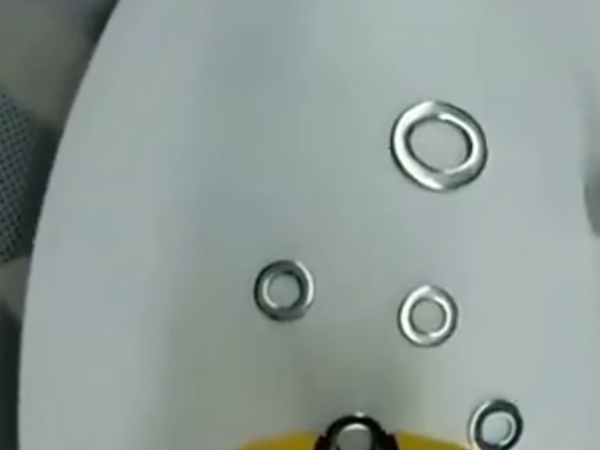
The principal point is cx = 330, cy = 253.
(1) Output the position of the small washer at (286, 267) relative to the camera: x, y, z in centimetres, axes x right, y down, z forward.
Solution: (-1.6, 0.5, 13.3)
